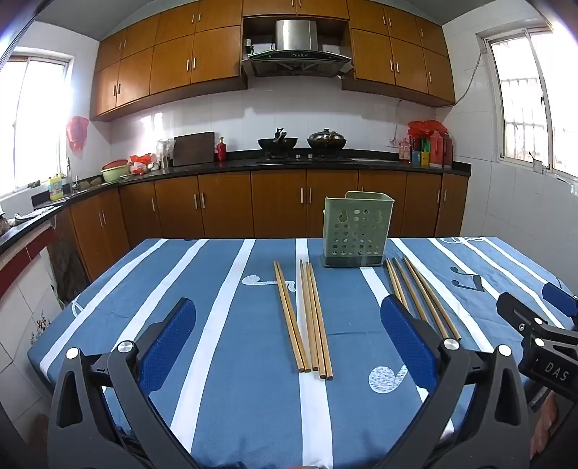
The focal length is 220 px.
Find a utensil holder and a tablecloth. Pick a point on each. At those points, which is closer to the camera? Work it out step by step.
Utensil holder: pixel (356, 231), depth ≈ 42.0 cm
Tablecloth: pixel (235, 397), depth ≈ 18.6 cm
Depths: 18.6 < 42.0
Closer to the camera: tablecloth
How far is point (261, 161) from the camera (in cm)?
164.8
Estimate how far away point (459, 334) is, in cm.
23.0
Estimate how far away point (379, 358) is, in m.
0.230
